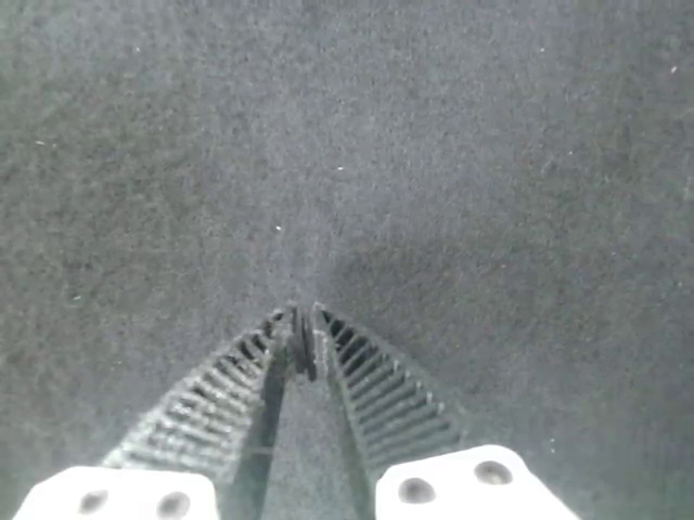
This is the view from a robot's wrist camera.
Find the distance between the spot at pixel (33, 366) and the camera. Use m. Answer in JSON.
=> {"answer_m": 0.148}
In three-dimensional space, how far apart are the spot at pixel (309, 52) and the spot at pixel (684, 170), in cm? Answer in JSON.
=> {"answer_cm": 11.3}
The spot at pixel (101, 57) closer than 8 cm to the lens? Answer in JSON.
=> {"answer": false}
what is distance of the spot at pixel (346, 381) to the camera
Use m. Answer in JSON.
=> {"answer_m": 0.103}
